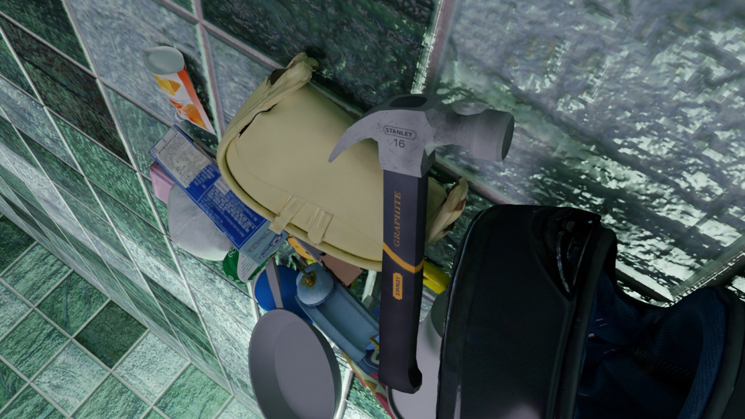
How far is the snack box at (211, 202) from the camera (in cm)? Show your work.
Endpoints: (161, 138), (274, 253)
True size ≈ 20.3 cm
Apparent size = √((274 − 161)² + (253 − 138)²) = 161 px
Focal length ≈ 620 px
Distance from the camera = focal length × true size / apparent size = 620 × 20.3 / 161 = 78.2 cm
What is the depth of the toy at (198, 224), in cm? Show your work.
Endpoints: (167, 198), (224, 257)
True size ≈ 11.8 cm
Apparent size = √((224 − 167)² + (257 − 198)²) = 82 px
Distance from the camera = focal length × true size / apparent size = 620 × 11.8 / 82 = 89.2 cm
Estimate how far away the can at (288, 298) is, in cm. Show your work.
Endpoints: (263, 269), (314, 324)
True size ≈ 11.6 cm
Apparent size = √((314 − 263)² + (324 − 269)²) = 75 px
Distance from the camera = focal length × true size / apparent size = 620 × 11.6 / 75 = 95.9 cm
